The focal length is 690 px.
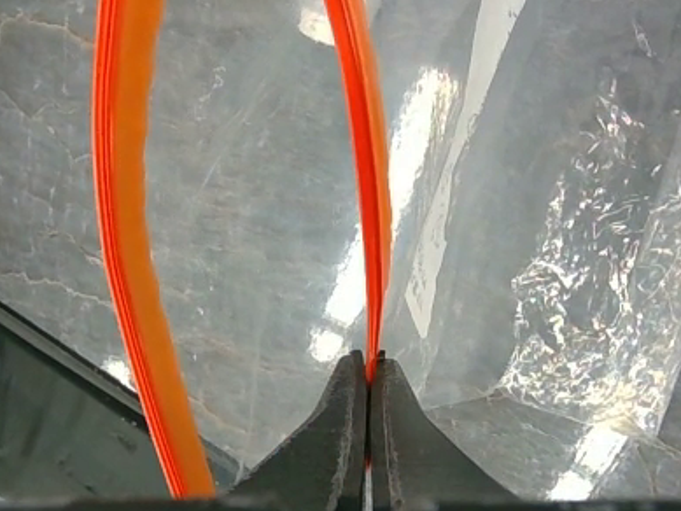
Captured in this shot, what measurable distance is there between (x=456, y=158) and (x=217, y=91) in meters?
0.13

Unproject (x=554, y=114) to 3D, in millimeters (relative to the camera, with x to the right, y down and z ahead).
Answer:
(95, -62, 300)

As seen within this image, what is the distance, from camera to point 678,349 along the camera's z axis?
0.960 feet

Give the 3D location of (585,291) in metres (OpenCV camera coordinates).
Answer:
(0.112, 0.016, 0.305)

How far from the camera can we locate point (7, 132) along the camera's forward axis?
433mm

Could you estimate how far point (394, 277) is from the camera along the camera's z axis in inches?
13.49

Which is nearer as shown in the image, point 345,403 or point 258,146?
point 345,403

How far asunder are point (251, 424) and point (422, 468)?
0.32m

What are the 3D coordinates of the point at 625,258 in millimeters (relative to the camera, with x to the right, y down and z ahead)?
(126, 1, 296)

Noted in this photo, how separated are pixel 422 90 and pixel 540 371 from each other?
0.473 ft

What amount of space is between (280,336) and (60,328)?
0.16 m

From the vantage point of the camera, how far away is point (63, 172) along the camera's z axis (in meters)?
0.42

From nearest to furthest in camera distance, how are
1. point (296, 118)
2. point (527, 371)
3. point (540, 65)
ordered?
point (540, 65) < point (527, 371) < point (296, 118)

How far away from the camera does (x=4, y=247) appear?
0.45 m

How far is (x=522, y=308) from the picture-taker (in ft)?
1.04

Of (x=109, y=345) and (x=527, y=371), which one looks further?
(x=109, y=345)

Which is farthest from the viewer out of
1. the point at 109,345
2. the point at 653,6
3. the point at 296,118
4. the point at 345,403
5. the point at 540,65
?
the point at 109,345

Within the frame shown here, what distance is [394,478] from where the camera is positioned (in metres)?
0.08

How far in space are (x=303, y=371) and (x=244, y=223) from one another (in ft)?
0.28

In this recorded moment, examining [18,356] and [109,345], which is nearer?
[109,345]

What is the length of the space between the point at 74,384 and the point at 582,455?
31.2 centimetres

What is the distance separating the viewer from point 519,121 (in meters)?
0.31

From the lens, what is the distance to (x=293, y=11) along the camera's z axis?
1.126 feet
